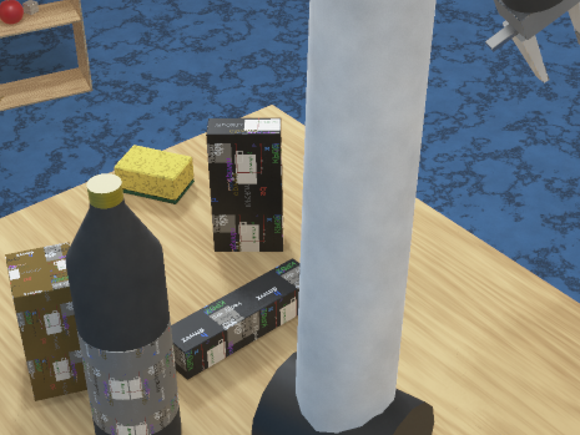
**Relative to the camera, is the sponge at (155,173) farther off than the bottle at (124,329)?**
yep

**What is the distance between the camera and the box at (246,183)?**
52.2 in

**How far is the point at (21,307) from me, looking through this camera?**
43.6 in

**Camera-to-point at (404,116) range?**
30.4 in

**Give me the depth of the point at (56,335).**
45.0 in

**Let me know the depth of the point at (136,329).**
39.8 in

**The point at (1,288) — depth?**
52.6 in

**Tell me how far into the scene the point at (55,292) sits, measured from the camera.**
43.7 in

